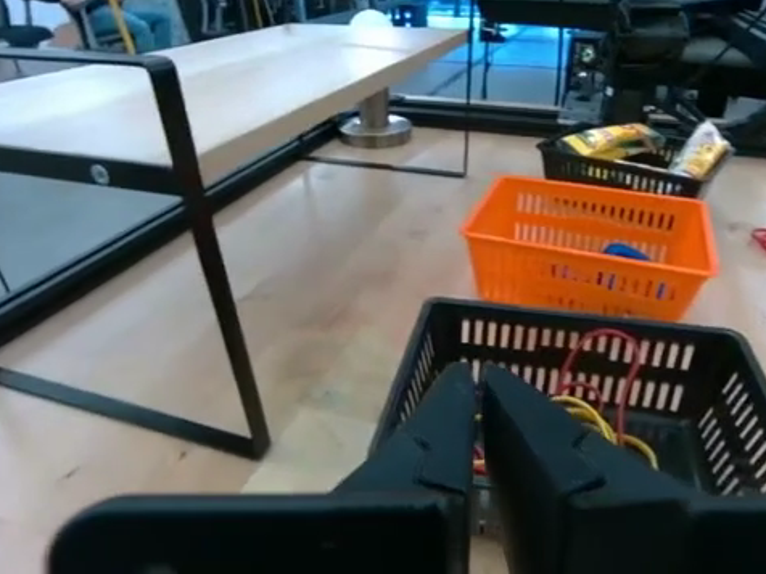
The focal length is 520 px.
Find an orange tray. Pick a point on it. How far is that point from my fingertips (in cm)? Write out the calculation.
Where the fingertips would meet: pixel (472, 380), depth ~ 11.0 cm
Orange tray: pixel (543, 225), depth ~ 41.9 cm
Forward = object depth - fingertip depth = 41.9 - 11.0 = 30.9 cm
Right of the fingertips ~ 8.5 cm
Down from the fingertips ~ -7.0 cm
Distance = sqrt(forward**2 + right**2 + down**2) = sqrt(30.9**2 + 8.5**2 + (-7.0)**2) = 32.8 cm
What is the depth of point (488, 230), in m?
0.39
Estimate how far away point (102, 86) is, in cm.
29.4
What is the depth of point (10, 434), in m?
0.27
